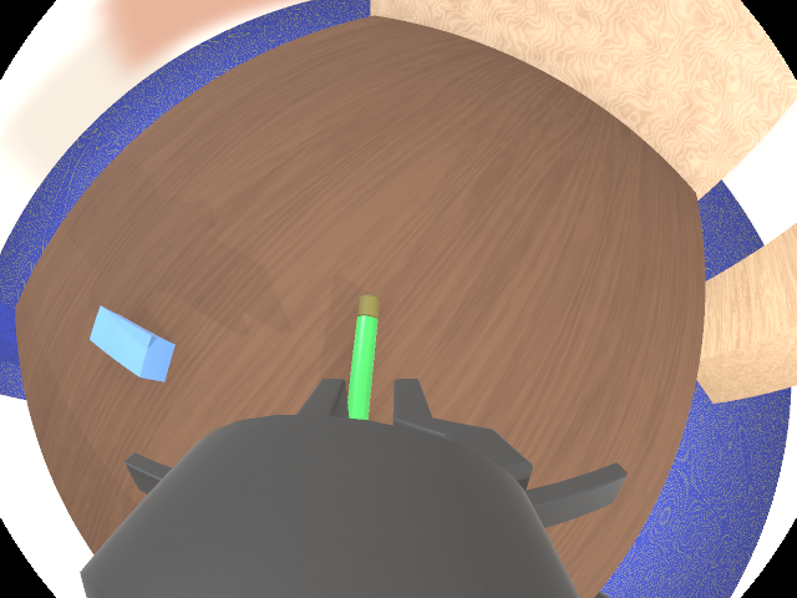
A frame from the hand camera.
For the jaws to reach the pen @ (363, 358), they need to travel 6 mm left, 7 mm up and 35 mm forward.
You point straight at the block @ (132, 345) after moving 148 mm left and 11 mm up.
The in-plane displacement between the gripper axis and the spot at (233, 333) amounts to 86 mm left and 14 mm up.
From the hand's current position, the spot at (244, 364) is to the left.
For the jaws to reach the spot at (420, 285), they need to travel 24 mm right, 39 mm up and 66 mm forward.
The along-axis distance from the fingertips to the block @ (132, 345) works out to 15 mm.
The camera sees the spot at (244, 364) at a depth of 140 mm.
Measured from the camera, the spot at (233, 333) is 146 mm away.
